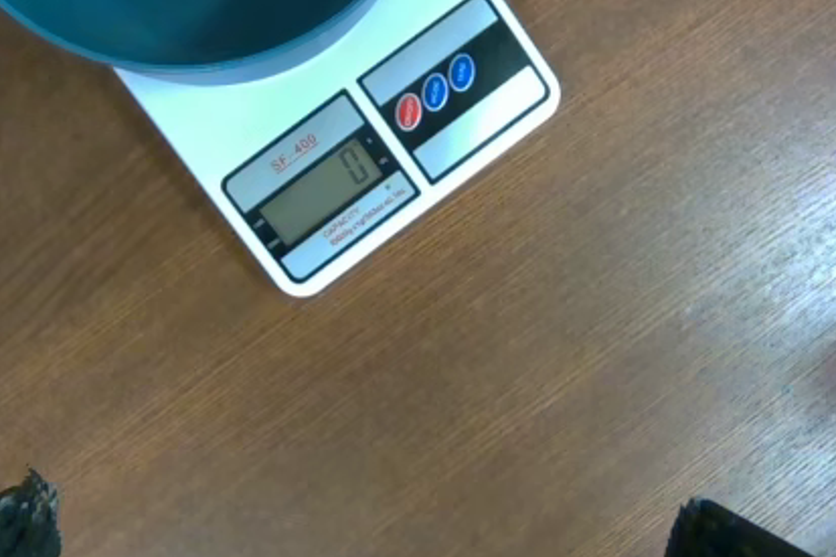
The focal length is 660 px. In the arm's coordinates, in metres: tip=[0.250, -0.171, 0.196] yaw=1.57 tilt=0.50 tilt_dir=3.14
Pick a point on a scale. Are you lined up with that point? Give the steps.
Scale: pixel (328, 146)
Spot straight below the gripper: (368, 390)
Offset right in the picture ≈ -0.018 m
Offset up in the picture ≈ 0.106 m
Picture right, in the arm's axes = (cos(yaw), sin(yaw)) = (cos(1.57), sin(1.57)) = (0.001, 1.000)
Picture up, in the arm's axes = (-sin(yaw), cos(yaw)) = (-1.000, 0.001)
Move = offset right · picture right + offset up · picture up = -0.018 · (0.001, 1.000) + 0.106 · (-1.000, 0.001) = (-0.106, -0.018) m
Goal = tip + move = (0.250, -0.171) + (-0.106, -0.018) = (0.144, -0.189) m
Distance to move = √((-0.106)² + (-0.018)²) = 0.108 m
Lined up (within 0.02 m)? 0.108 ≥ 0.02, so no
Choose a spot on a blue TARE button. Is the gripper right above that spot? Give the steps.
Blue TARE button: pixel (460, 65)
Spot straight below the gripper: (368, 390)
Offset right in the picture ≈ 0.038 m
Offset up in the picture ≈ 0.143 m
Picture right, in the arm's axes = (cos(yaw), sin(yaw)) = (cos(1.57), sin(1.57)) = (0.001, 1.000)
Picture up, in the arm's axes = (-sin(yaw), cos(yaw)) = (-1.000, 0.001)
Move = offset right · picture right + offset up · picture up = 0.038 · (0.001, 1.000) + 0.143 · (-1.000, 0.001) = (-0.143, 0.038) m
Goal = tip + move = (0.250, -0.171) + (-0.143, 0.038) = (0.107, -0.133) m
Distance to move = √((-0.143)² + 0.038²) = 0.148 m
Lined up (within 0.02 m)? 0.148 ≥ 0.02, so no
